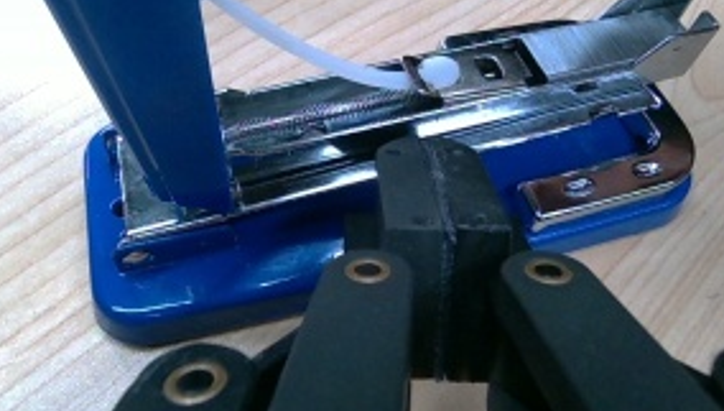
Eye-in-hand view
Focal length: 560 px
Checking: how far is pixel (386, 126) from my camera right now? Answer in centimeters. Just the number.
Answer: 9.9
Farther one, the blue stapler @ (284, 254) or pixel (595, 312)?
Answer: blue stapler @ (284, 254)
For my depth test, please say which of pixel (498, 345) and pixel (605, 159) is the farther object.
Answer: pixel (605, 159)
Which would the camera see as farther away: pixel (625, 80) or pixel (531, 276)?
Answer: pixel (625, 80)
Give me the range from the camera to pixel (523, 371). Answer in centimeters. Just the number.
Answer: 6.5
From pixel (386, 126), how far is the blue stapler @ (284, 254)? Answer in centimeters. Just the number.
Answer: 2.9
